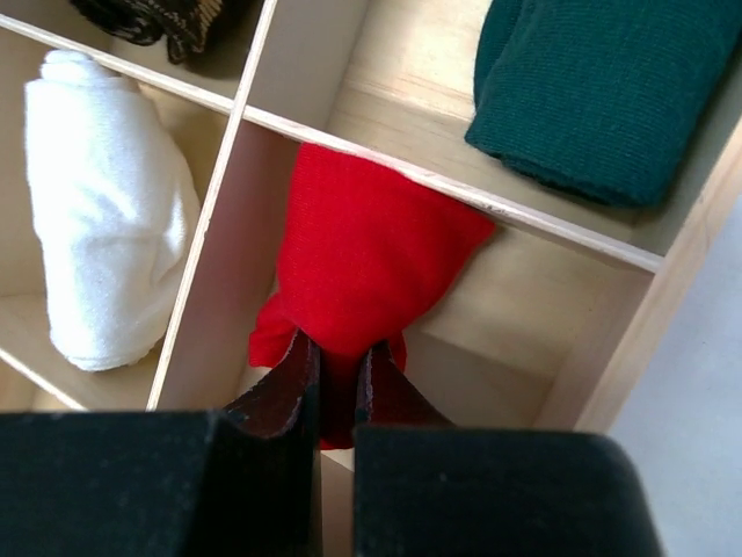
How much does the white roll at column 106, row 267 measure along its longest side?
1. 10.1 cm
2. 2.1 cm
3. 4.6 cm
1. 10.1 cm

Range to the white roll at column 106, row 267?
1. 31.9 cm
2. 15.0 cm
2. 15.0 cm

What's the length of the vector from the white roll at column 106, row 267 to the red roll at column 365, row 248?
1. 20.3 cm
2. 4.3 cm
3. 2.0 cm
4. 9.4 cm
4. 9.4 cm

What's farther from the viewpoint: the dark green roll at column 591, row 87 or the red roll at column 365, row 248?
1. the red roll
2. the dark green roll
1. the red roll

